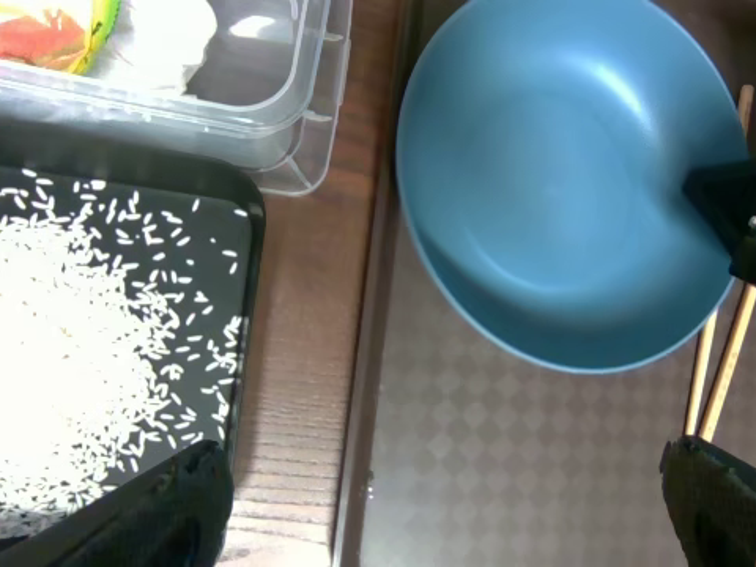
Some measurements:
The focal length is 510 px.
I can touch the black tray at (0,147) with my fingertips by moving 8 inches to the left, 1 inch up and 6 inches forward.
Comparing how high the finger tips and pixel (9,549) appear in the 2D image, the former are higher.
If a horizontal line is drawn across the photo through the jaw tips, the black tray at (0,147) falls above it.
